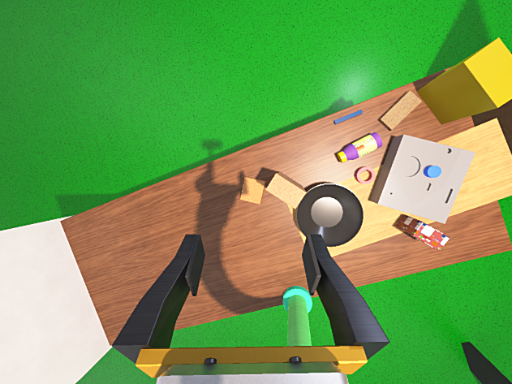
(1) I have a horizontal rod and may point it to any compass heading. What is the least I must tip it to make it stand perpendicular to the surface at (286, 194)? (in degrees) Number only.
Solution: 90
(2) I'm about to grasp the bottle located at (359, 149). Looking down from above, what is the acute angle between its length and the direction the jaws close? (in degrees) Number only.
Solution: 28
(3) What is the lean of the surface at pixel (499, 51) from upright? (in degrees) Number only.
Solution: 90
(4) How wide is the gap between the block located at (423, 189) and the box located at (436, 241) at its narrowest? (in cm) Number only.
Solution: 0.8
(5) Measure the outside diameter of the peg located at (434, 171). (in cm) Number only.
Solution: 3.0
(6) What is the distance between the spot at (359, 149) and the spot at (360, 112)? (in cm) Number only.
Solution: 11.0
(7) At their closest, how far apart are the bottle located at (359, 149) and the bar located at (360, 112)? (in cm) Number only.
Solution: 6.1
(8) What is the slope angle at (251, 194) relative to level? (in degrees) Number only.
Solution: 0
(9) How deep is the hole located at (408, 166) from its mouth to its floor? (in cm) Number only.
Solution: 0.6
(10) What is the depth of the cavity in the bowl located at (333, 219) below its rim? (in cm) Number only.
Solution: 4.3
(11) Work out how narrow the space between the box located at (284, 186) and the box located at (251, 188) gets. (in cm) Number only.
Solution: 2.4
